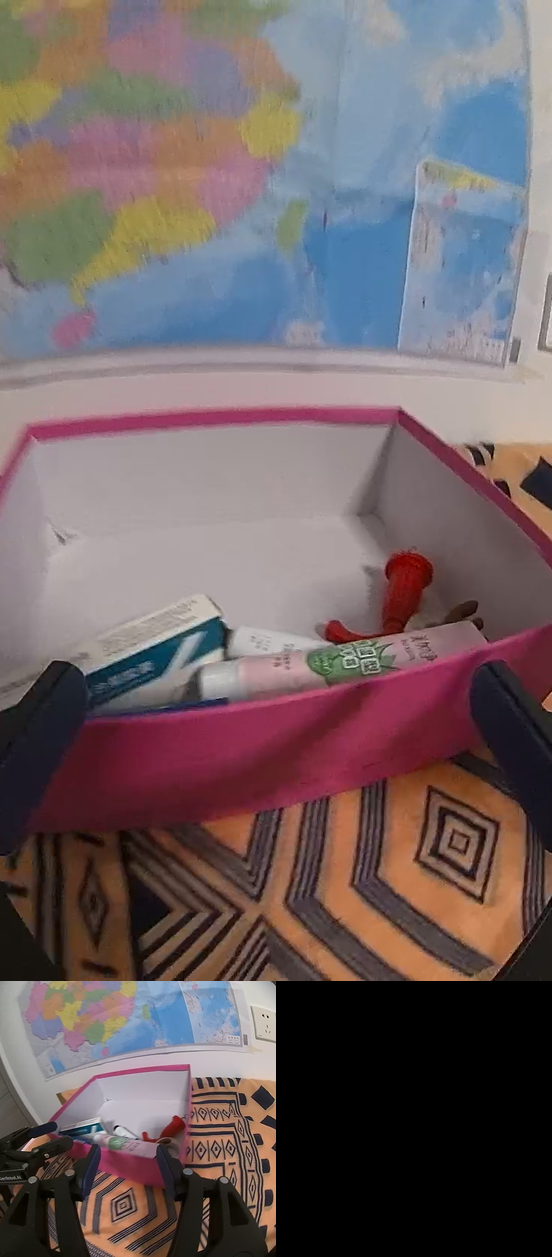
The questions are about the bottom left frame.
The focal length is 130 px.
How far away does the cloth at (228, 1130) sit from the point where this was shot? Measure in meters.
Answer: 0.235
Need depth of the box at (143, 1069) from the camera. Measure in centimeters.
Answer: 31.5
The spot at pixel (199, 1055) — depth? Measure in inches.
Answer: 11.0
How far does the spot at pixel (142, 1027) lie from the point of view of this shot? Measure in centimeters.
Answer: 28.2
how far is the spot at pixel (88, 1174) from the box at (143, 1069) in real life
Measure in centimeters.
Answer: 29.5
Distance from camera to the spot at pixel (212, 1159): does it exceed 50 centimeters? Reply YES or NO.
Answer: NO
